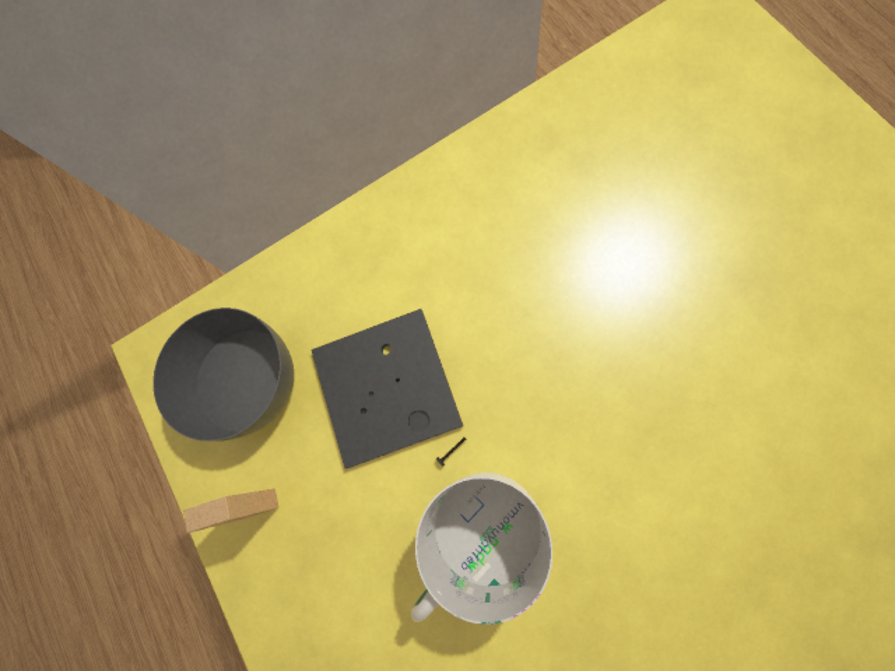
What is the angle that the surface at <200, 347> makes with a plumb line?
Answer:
~17°.
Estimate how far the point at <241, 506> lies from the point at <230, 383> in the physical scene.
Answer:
~13.4 cm.
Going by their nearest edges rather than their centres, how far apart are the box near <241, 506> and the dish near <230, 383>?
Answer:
~4.8 cm.
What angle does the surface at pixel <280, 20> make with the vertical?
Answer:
~0°.
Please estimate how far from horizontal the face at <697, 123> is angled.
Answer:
~0°.
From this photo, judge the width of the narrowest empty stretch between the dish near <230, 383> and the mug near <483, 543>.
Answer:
~16.2 cm.
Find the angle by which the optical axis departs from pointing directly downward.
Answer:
~15°.
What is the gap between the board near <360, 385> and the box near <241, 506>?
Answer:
~7.0 cm.
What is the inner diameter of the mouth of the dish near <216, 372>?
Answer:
~11.6 cm.
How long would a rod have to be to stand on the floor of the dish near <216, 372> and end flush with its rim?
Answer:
~4.8 cm.
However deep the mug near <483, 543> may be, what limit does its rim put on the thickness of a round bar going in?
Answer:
~9.1 cm.
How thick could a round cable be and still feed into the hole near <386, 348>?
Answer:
~1.0 cm.
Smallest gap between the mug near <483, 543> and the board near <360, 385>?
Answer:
~4.2 cm.
